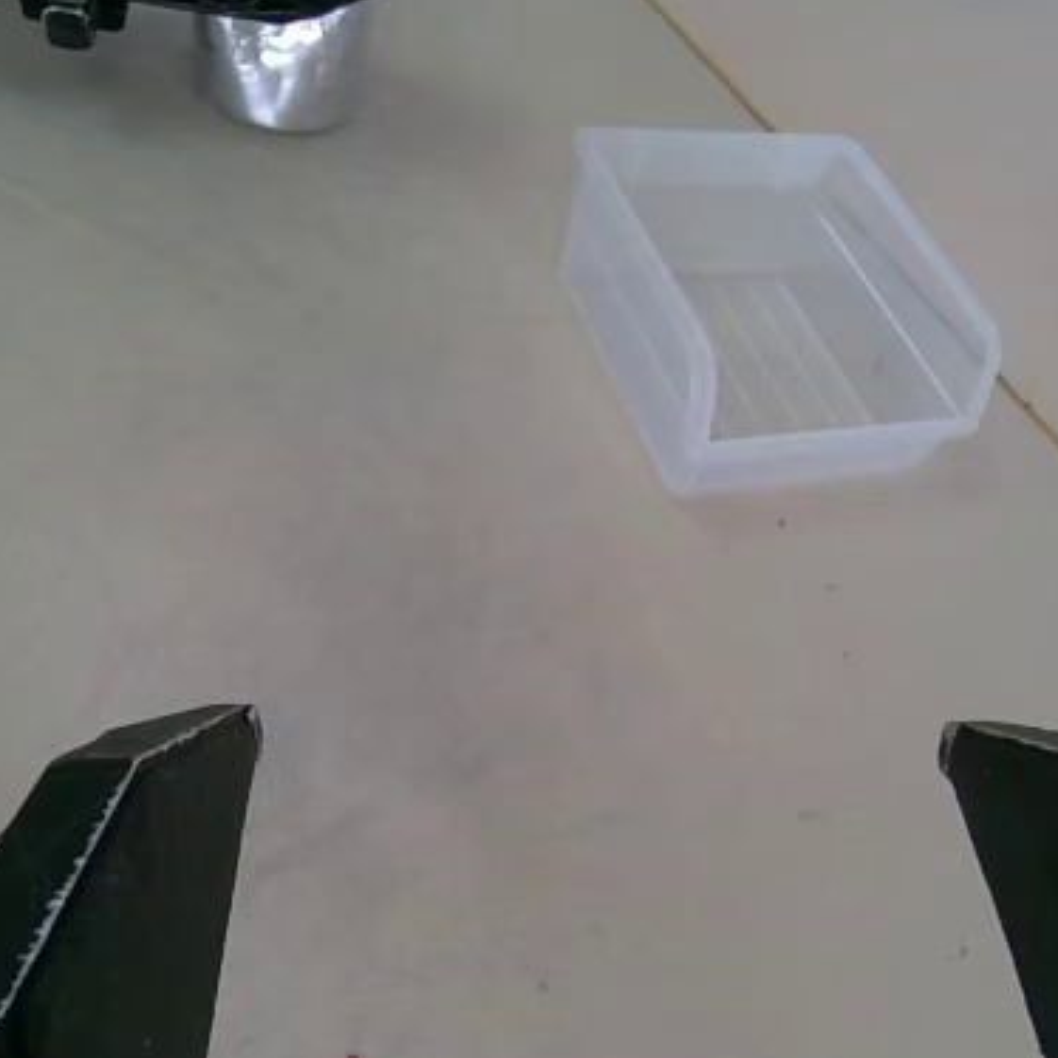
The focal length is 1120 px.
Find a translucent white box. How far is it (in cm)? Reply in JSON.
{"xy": [787, 335], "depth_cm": 34.6}
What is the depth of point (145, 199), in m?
0.310
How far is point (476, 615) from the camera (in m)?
0.260
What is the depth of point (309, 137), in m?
0.344
